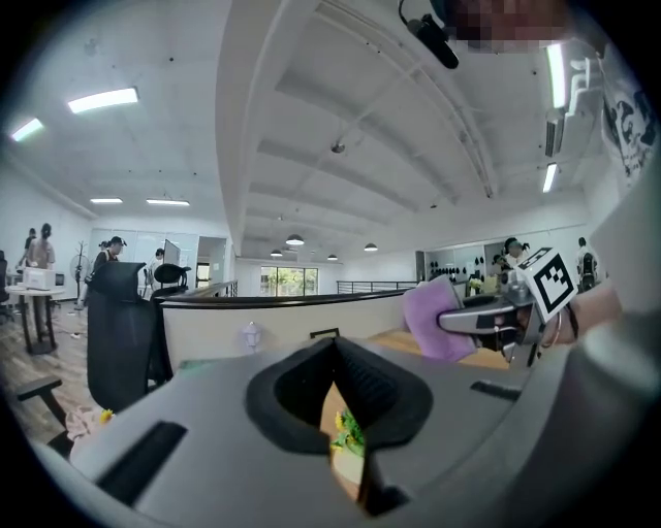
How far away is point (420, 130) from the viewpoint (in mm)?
2012

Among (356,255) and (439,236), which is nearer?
(439,236)

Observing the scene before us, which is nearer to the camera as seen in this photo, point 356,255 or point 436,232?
point 436,232

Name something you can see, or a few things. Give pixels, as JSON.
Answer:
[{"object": "plant", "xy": [346, 437]}]

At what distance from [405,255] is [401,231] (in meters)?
0.968

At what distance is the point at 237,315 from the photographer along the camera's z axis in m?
0.521

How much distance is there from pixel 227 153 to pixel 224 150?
0.047m

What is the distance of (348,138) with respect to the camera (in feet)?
7.925

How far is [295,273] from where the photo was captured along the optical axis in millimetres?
5853

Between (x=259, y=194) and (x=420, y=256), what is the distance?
6.111m

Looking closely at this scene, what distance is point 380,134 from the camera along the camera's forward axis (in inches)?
88.46

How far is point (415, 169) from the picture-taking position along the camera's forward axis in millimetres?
2858

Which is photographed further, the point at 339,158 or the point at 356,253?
the point at 356,253

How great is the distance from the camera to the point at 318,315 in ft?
2.324

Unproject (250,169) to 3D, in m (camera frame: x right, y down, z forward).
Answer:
(-1.792, -2.078, 2.943)

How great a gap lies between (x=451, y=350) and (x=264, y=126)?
3341 millimetres

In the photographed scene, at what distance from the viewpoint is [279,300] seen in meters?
0.665

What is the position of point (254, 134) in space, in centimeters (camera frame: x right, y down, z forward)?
(-133.2, -224.3, 209.9)
